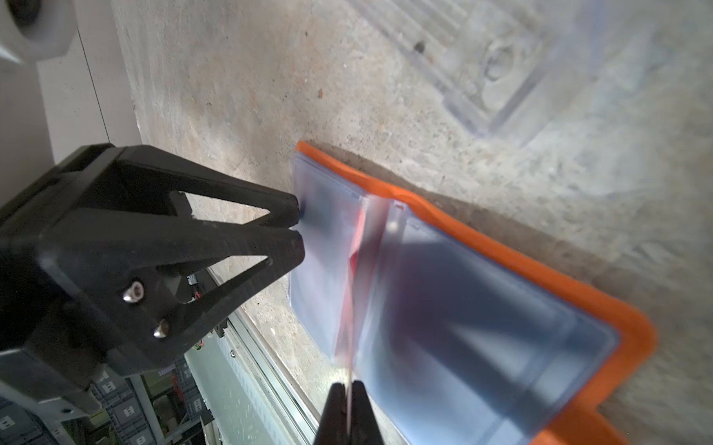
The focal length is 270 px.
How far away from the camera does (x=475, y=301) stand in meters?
0.090

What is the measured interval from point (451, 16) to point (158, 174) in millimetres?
132

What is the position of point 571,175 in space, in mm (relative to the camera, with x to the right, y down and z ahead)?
(54, -11, 73)

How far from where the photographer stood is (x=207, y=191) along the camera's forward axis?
0.450ft

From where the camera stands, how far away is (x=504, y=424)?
0.088 meters

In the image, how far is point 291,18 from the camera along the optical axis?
134 millimetres

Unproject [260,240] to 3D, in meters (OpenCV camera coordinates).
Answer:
(-0.039, 0.007, 0.107)

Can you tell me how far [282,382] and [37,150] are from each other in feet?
0.764

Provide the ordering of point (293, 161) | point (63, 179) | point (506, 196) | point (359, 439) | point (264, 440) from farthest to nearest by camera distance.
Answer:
1. point (264, 440)
2. point (293, 161)
3. point (63, 179)
4. point (506, 196)
5. point (359, 439)

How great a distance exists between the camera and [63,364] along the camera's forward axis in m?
0.083

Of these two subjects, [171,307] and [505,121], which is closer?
[505,121]

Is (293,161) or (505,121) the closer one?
(505,121)

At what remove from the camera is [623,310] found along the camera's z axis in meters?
0.069

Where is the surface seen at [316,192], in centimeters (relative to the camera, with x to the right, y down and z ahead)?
(-2.1, -1.4, 14.1)

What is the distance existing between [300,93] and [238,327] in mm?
266

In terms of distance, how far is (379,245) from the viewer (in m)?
0.117

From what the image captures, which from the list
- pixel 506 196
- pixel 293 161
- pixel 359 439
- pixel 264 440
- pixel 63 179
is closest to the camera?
pixel 359 439

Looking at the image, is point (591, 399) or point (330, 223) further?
point (330, 223)

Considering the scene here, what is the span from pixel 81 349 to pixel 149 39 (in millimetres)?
342

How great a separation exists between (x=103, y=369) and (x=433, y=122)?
0.494ft

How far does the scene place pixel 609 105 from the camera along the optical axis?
0.218 feet

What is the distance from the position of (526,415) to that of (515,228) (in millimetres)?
54

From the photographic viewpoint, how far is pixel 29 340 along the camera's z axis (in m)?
0.074
